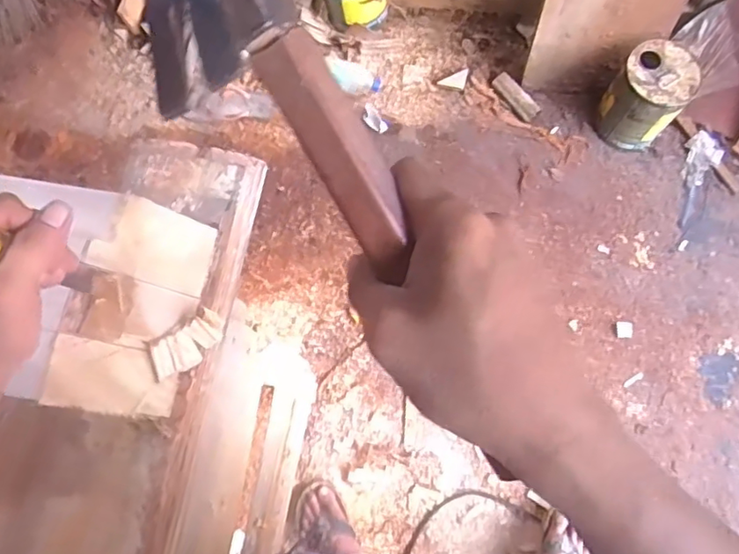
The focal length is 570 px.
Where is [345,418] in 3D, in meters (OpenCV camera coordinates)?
(-0.053, 0.316, 1.281)

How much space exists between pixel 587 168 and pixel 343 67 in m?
0.664

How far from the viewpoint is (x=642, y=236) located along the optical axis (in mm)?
1365

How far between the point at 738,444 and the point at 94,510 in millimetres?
1296

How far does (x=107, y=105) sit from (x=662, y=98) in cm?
136.0

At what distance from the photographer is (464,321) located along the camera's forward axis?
209 mm

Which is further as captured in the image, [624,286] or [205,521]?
[624,286]

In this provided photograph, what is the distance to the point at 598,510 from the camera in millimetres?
206

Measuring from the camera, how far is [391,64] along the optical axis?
4.980 ft

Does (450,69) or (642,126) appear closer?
(642,126)

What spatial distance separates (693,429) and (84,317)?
1256 mm

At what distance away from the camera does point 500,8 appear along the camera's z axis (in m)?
1.521

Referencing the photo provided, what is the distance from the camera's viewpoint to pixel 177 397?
1.619 feet

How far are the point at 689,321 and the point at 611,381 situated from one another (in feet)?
0.811

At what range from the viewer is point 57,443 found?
0.479 metres

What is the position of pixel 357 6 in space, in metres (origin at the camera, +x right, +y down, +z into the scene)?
(-0.029, -0.679, 1.438)

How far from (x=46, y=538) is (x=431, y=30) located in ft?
4.760

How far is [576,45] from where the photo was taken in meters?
1.344

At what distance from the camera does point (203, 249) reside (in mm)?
514

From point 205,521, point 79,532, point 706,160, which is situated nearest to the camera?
point 79,532

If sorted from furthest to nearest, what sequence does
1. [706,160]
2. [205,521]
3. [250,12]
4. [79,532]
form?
[250,12] → [706,160] → [205,521] → [79,532]

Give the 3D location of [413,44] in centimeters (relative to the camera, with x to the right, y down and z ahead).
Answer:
(12.0, -62.3, 153.0)

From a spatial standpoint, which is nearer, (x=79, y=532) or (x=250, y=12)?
(x=79, y=532)
